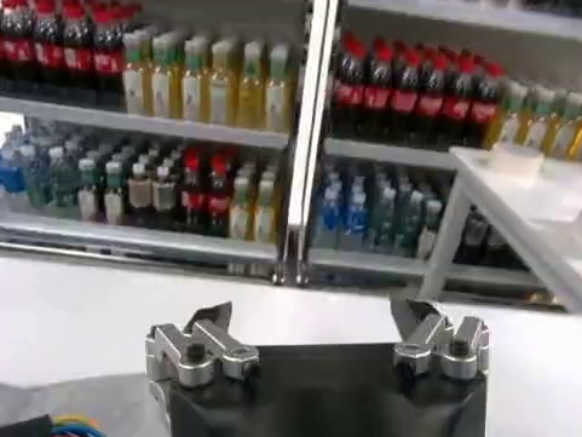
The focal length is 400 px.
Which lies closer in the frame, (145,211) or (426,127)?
(426,127)

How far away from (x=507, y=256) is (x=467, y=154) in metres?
0.482

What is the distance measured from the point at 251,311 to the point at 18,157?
3.618 ft

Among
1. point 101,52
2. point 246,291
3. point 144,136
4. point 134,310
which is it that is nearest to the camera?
point 134,310

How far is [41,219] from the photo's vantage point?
118.4 centimetres

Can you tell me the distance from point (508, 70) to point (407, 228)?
65.0 centimetres

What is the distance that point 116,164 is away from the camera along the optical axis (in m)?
1.141

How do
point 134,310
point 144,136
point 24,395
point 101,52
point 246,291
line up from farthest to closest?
1. point 144,136
2. point 101,52
3. point 246,291
4. point 134,310
5. point 24,395

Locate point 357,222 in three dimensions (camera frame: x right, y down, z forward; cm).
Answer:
(19.1, 1.1, 113.8)

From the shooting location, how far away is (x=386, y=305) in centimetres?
36.2

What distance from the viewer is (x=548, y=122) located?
1023 mm

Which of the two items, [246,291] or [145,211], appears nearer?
[246,291]

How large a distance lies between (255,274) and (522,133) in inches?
32.81

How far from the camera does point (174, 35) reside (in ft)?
3.443

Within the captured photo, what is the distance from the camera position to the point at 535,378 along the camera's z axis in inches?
11.93

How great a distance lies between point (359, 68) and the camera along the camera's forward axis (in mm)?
1001

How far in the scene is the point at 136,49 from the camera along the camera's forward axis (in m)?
1.003

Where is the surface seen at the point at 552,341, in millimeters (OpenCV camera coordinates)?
(233, 110, 344)

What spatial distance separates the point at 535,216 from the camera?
602 mm

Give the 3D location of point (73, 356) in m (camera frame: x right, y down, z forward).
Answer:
(-0.149, 0.094, 0.275)

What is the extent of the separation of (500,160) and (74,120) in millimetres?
1010

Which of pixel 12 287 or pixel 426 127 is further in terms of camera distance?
pixel 426 127

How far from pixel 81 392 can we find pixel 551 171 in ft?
2.988
